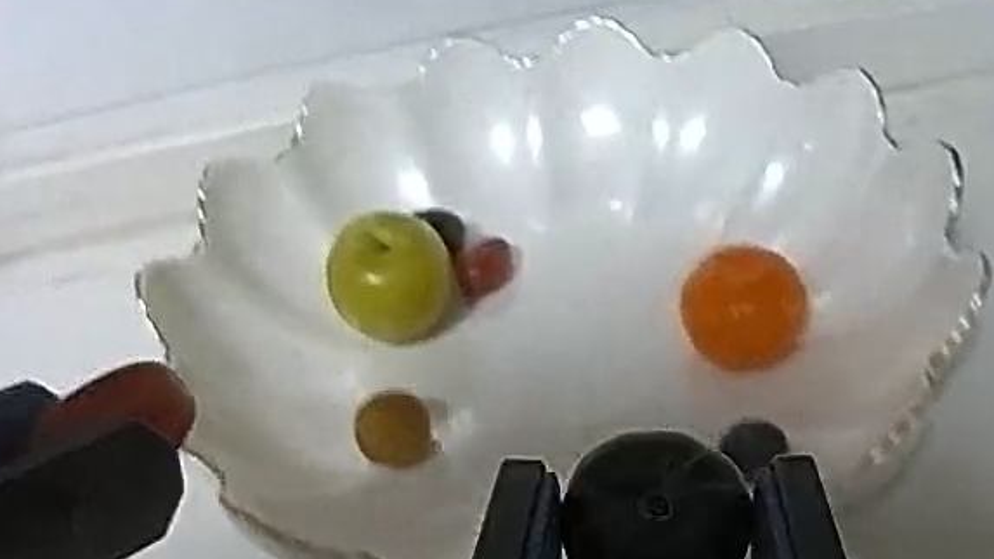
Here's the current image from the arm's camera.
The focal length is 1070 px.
**If a label said the dark round fruit near (x=653, y=507) is shorter than the green fruit near (x=392, y=271), would the label be inaccurate?**
no

**To swap the places of the green fruit near (x=392, y=271) and the dark round fruit near (x=653, y=507), which way in the image must the dark round fruit near (x=653, y=507) move, right or left?**
left

**If both were moved onto an empty tray, which would take up less of its surface, the green fruit near (x=392, y=271) or the dark round fruit near (x=653, y=507)?**
the dark round fruit

**If you listed the objects in the order a Hebrew reader scans a line, which comes first, the dark round fruit near (x=653, y=507) or the green fruit near (x=392, y=271)?**
the dark round fruit

